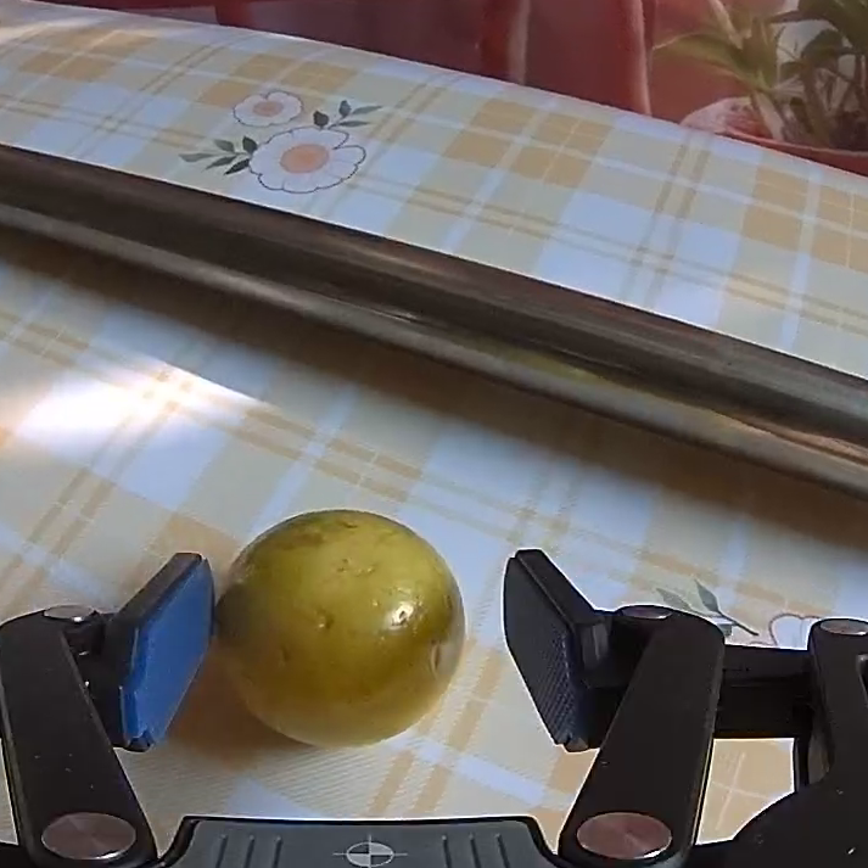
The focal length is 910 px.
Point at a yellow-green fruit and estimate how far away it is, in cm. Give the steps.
Pixel: (342, 608)
Edges: (340, 511), (340, 744)
Size in pixels = 744 - 511 = 233 px
Real size: about 4.3 cm
Depth = focal length * real size / size in pixels = 910 * 4.3 / 233 = 16.8 cm
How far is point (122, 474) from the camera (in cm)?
22.5
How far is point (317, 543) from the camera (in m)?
0.161
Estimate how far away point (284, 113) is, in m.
0.336
